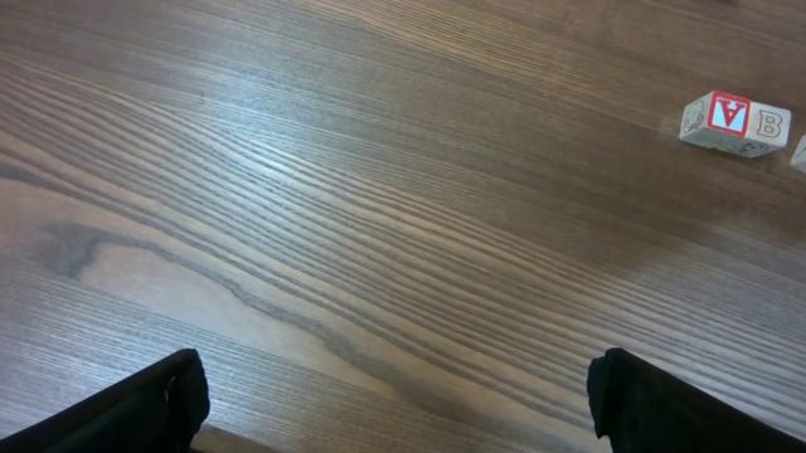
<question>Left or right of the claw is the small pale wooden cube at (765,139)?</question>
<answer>right</answer>
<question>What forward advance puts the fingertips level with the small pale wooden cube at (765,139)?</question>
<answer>0.228 metres</answer>
